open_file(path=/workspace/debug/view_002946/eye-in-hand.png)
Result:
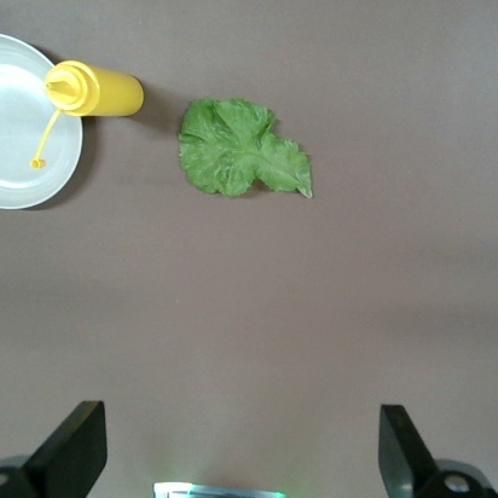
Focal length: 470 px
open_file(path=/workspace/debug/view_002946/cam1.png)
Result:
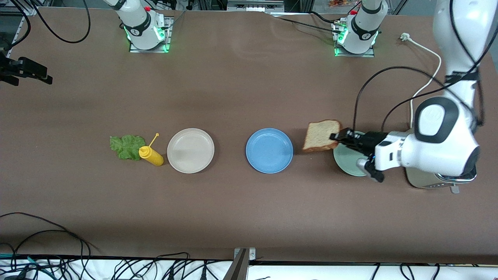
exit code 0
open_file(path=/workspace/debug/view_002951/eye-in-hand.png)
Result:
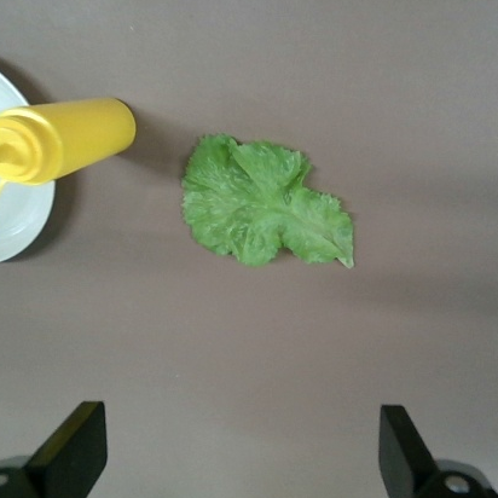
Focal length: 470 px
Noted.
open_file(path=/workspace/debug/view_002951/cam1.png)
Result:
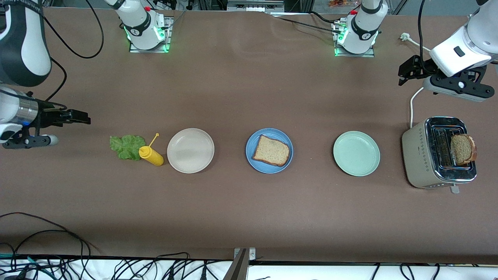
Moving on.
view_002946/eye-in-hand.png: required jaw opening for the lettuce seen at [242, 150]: 10.1 cm
